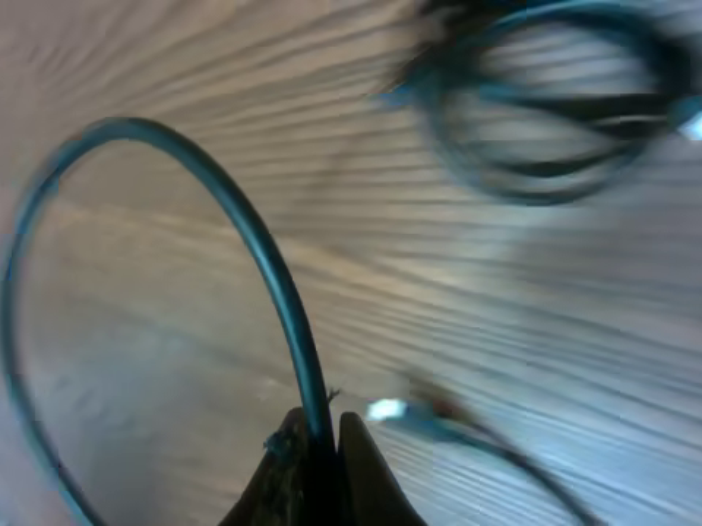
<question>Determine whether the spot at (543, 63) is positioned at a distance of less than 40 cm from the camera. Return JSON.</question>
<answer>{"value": true}</answer>
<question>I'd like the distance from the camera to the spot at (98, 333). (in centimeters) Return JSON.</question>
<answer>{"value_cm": 35.1}</answer>
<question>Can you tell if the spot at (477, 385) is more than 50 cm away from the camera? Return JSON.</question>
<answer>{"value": false}</answer>
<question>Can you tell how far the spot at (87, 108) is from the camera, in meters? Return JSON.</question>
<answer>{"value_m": 0.300}</answer>
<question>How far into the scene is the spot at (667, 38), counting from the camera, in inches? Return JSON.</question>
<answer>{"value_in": 5.6}</answer>
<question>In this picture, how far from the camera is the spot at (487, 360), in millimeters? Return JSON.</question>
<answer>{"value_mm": 194}</answer>
